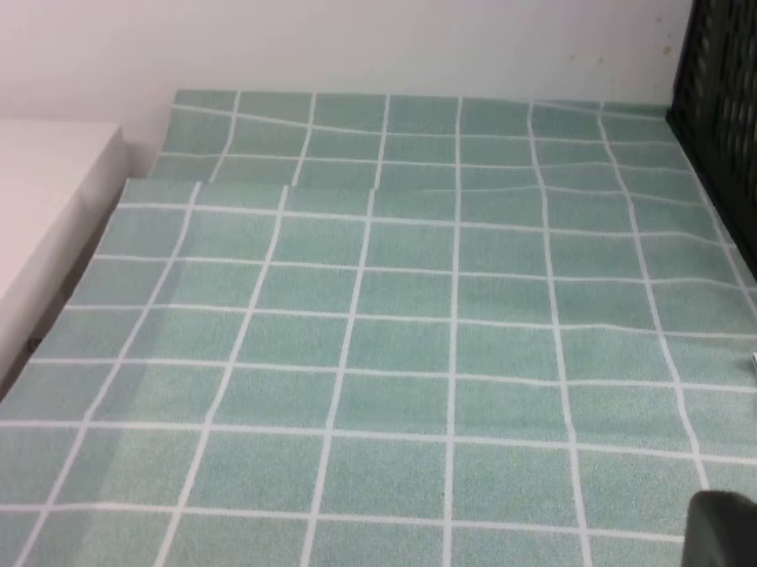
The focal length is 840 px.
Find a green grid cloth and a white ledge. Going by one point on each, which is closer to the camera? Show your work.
Green grid cloth: at (403, 346), depth ~ 37.4 cm
White ledge: at (30, 207), depth ~ 44.4 cm
Depths: 37.4 < 44.4
Closer to the camera: green grid cloth
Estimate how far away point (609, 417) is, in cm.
34.5
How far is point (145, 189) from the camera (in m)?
0.466
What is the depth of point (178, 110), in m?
0.544
